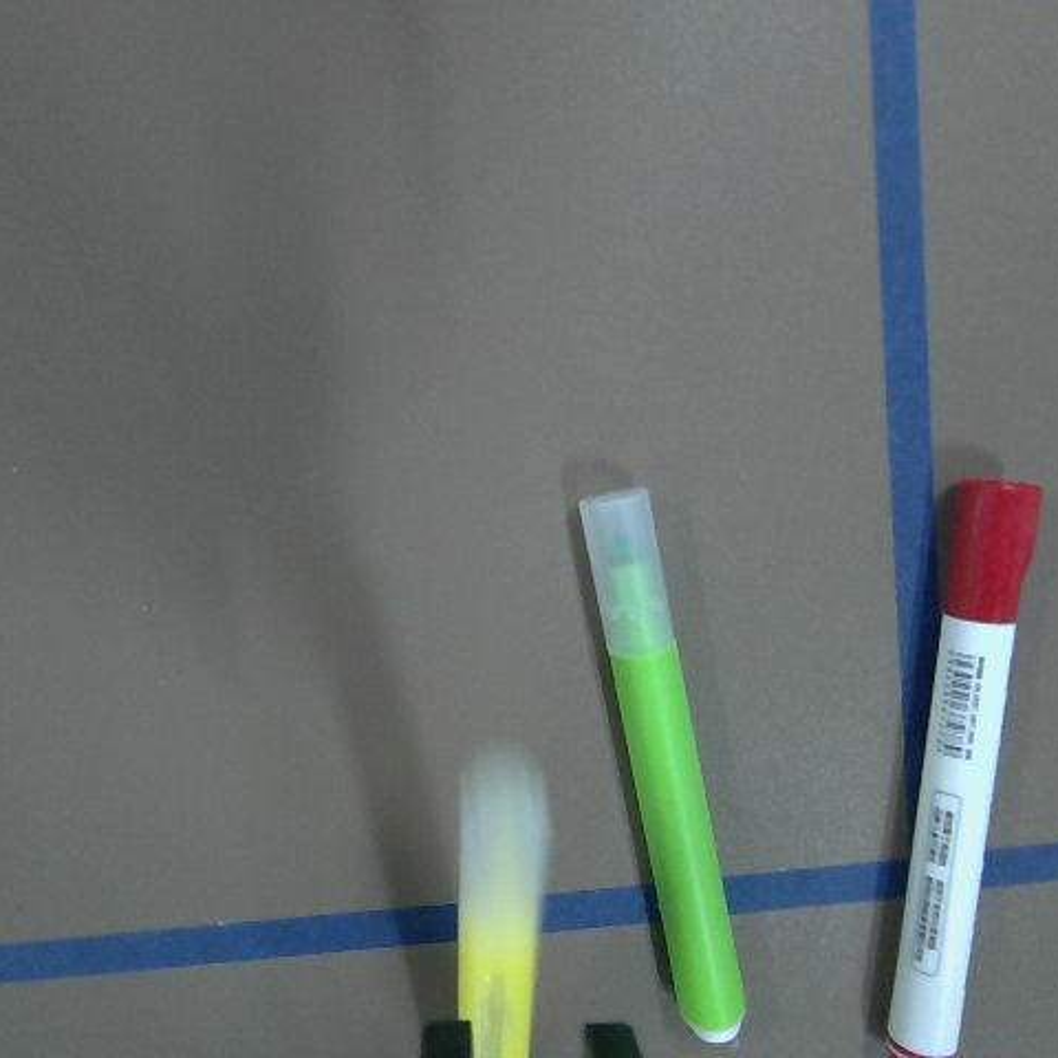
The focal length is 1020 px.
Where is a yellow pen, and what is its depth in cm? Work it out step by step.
Location: (499, 904)
Opposite edges: (460, 902), (544, 903)
Apparent size = sqrt((544 - 460)^2 + (903 - 902)^2) = 84 px
Real size ≈ 2.0 cm
Depth = focal length * real size / apparent size = 1020 * 2.0 / 84 = 24.3 cm
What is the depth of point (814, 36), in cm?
21.9
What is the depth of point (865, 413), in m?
0.232
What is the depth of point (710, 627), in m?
0.240
